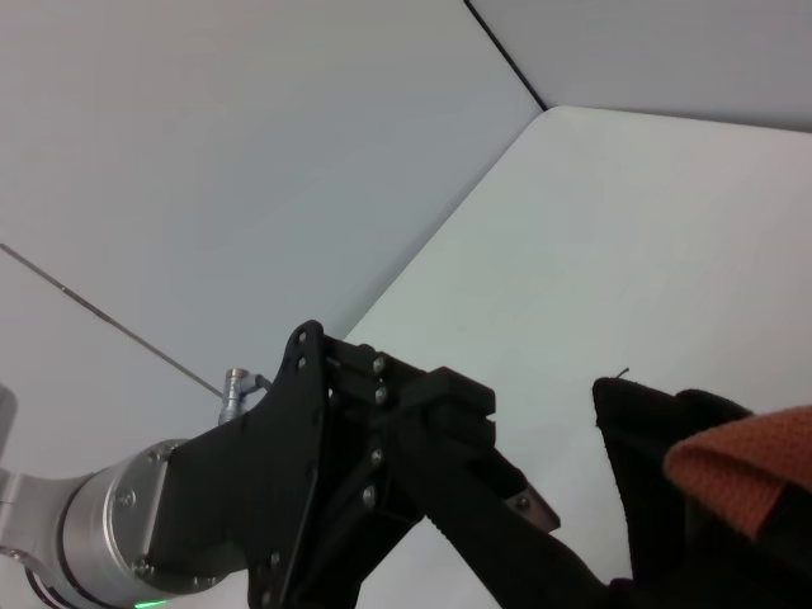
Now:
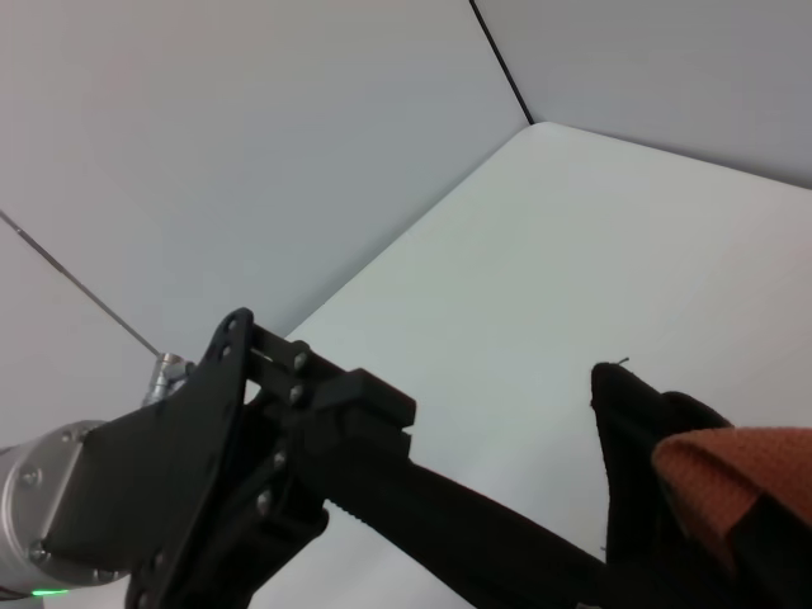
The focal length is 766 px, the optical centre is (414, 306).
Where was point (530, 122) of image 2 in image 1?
[544, 108]
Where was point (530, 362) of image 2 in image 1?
[562, 348]
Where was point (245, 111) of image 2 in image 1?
[259, 141]
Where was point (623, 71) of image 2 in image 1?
[621, 44]
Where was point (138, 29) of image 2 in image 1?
[147, 80]
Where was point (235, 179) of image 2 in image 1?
[259, 208]
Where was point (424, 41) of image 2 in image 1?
[424, 46]
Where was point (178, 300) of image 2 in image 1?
[221, 331]
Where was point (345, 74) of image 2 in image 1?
[351, 90]
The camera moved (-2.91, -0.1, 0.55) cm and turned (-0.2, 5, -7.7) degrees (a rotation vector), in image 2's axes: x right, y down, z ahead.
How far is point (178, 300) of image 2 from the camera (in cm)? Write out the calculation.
Match in image 1: (221, 331)
Lens distortion: small
Corrected for the turn = (221, 331) rotated by (0.2, -5, 7.7) degrees = (147, 298)
Parallax in x = 147 − 178 = -31 px
Pixels from centre = 147 − 414 = -267 px
Depth = (focal length × move right − pixels from centre × move ahead) / parallax = (766 × (-2.91) − (-267) × 0.55) / (-31) = (-2229.06 − (-146.85)) / (-31) = -2082.21 / (-31) = 67.2 cm
